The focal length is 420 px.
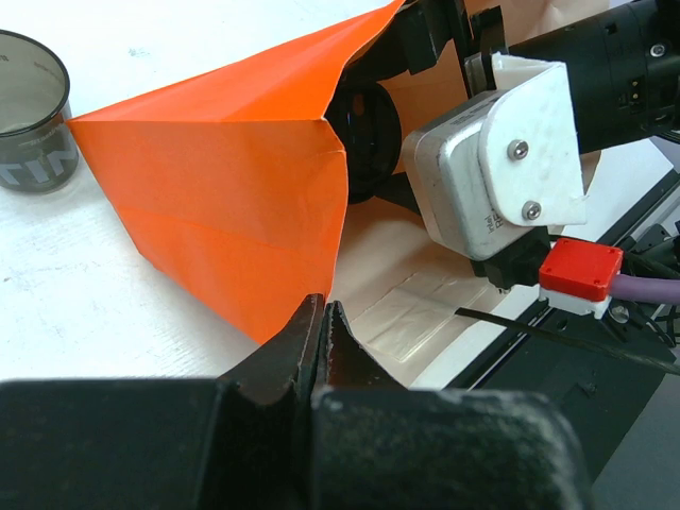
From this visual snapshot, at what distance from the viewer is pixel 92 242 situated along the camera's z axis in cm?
32.9

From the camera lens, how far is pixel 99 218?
0.34 m

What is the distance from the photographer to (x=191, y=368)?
318 millimetres

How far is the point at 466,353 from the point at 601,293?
11.73 inches

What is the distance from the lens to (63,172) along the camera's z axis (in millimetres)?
317

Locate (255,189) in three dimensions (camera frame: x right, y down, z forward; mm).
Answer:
(-30, -25, 152)

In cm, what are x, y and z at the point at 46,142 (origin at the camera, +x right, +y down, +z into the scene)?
(-19.3, -7.7, 27.4)

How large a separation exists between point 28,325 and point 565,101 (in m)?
0.35

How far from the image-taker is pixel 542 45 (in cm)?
16.4

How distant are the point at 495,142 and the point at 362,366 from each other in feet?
0.22

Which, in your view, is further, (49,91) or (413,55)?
(49,91)

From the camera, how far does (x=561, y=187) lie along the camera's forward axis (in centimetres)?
12.1

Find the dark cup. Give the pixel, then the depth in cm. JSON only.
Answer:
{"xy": [367, 143], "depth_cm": 25.4}

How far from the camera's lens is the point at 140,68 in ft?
1.33

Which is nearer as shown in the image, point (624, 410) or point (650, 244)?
point (624, 410)

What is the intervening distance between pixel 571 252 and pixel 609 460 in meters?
0.39

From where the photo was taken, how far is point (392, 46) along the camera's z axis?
175 mm
